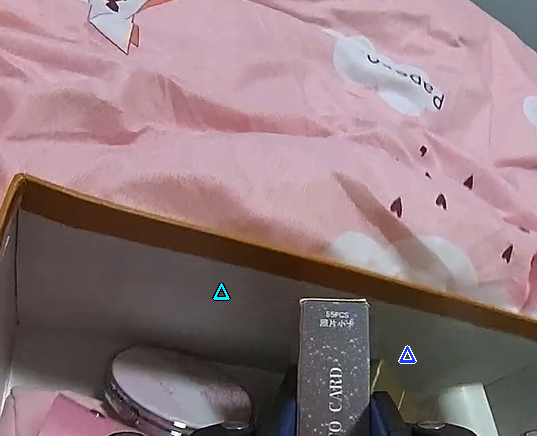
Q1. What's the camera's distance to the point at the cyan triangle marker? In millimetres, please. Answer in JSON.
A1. {"answer_mm": 193}

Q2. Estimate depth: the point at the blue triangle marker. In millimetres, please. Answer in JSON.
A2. {"answer_mm": 244}

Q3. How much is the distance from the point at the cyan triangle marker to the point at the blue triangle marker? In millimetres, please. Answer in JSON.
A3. {"answer_mm": 111}

